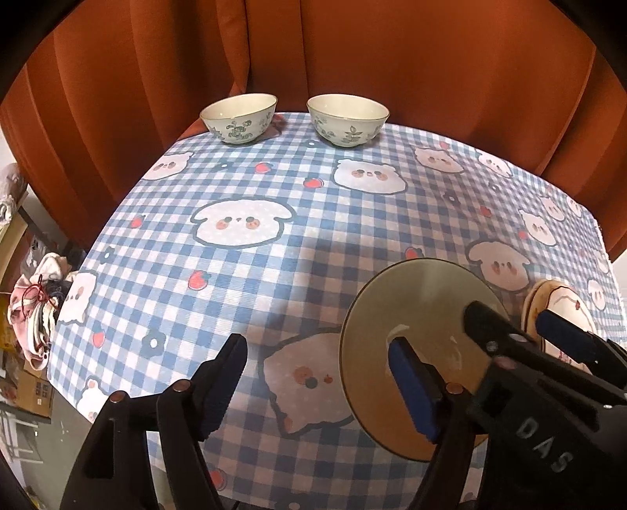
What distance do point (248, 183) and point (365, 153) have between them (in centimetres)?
19.1

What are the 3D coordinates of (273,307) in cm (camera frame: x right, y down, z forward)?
(-3.7, 2.9, 20.8)

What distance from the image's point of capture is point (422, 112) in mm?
376

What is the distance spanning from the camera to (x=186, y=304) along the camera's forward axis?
205 millimetres

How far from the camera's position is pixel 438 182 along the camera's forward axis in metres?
0.320

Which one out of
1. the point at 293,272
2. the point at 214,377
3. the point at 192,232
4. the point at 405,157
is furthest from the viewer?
the point at 405,157

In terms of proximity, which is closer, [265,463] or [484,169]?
[265,463]

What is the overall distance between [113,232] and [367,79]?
0.504 m

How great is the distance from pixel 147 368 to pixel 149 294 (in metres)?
0.078

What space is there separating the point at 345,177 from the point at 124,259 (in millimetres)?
309

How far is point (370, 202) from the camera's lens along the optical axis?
282 mm

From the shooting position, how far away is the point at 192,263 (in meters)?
0.229

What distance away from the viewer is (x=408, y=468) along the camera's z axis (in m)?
0.137

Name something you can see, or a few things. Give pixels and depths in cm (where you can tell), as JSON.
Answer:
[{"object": "olive-green plate", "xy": [423, 306], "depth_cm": 15.6}, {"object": "blue checked tablecloth", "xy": [234, 274], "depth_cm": 22.4}, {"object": "orange curtain", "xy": [352, 51]}]

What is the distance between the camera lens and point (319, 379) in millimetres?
178

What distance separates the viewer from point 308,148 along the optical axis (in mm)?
346

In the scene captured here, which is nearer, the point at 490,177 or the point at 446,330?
the point at 446,330

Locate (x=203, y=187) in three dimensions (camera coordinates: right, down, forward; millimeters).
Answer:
(-155, -119, 291)
